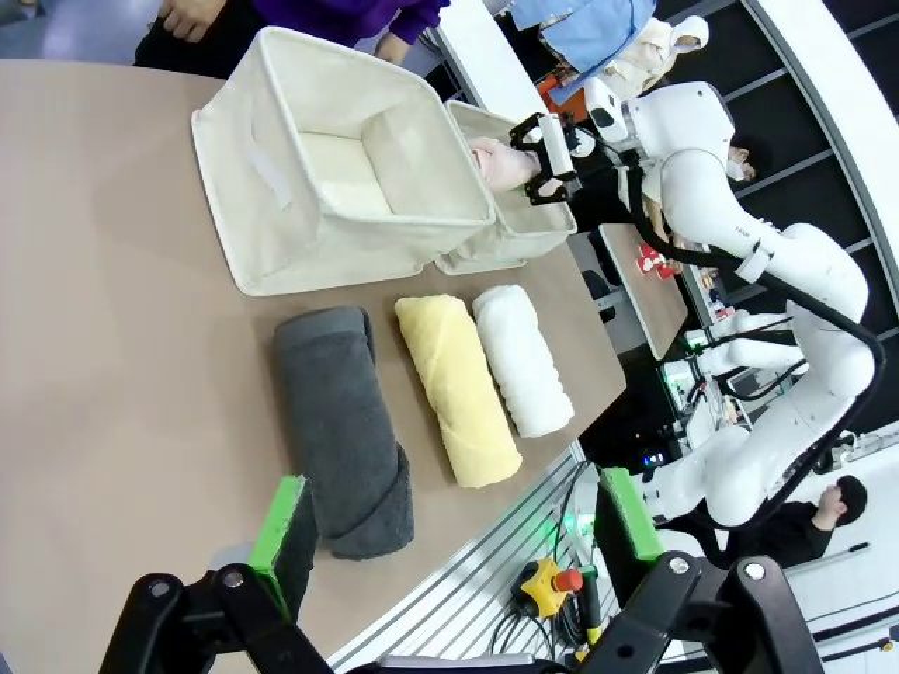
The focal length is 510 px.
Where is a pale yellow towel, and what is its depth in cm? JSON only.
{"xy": [453, 386], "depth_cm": 53.8}
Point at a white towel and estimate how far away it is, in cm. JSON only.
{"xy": [520, 358], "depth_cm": 66.2}
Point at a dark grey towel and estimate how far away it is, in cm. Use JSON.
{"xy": [340, 428], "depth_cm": 38.8}
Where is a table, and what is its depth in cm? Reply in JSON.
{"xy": [114, 353], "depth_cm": 32.1}
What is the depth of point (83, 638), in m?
0.225
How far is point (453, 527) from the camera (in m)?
0.533
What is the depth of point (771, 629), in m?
0.073
